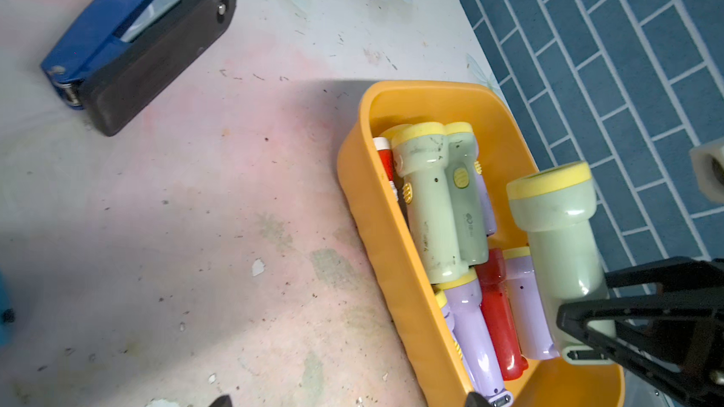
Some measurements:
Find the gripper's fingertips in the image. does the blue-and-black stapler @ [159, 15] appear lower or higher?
The blue-and-black stapler @ [159, 15] is higher in the image.

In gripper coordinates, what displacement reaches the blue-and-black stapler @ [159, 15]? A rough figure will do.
The gripper should go 0.13 m left, 0.13 m up and 0.18 m forward.

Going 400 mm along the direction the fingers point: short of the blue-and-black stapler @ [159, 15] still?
No

